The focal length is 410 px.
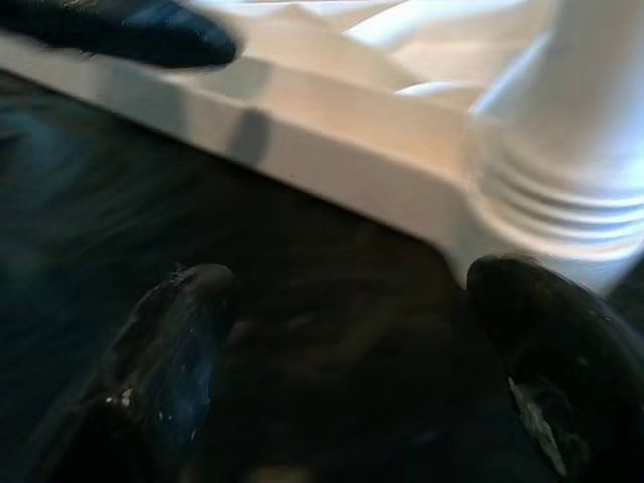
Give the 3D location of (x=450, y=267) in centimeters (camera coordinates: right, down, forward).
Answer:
(4.9, 1.2, 15.6)

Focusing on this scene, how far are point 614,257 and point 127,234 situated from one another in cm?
17.8

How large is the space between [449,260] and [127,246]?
0.439ft

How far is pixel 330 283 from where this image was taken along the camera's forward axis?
160 millimetres

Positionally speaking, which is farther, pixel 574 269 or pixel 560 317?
pixel 574 269

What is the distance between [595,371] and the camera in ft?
0.20

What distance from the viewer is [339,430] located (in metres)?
0.11

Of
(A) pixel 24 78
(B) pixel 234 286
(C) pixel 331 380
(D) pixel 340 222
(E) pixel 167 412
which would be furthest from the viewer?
(A) pixel 24 78

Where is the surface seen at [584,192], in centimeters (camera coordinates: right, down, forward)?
(6.3, -1.0, 9.8)

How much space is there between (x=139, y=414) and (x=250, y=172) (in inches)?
6.32

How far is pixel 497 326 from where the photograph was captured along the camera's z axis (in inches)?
3.33

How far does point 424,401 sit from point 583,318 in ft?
0.21

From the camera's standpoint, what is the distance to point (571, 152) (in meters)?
0.10

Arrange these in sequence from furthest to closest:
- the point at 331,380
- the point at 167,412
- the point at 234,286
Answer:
the point at 331,380, the point at 234,286, the point at 167,412

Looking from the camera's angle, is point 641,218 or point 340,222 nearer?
point 641,218

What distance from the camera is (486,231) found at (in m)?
0.12

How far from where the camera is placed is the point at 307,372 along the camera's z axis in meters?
0.13

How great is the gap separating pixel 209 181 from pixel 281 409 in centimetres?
12.4

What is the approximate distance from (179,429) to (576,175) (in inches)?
3.95

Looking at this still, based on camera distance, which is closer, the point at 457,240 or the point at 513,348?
the point at 513,348

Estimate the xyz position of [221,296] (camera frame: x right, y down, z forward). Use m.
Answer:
(-0.020, 0.012, 0.082)

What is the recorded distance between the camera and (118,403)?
0.06m

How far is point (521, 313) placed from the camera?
0.08 m
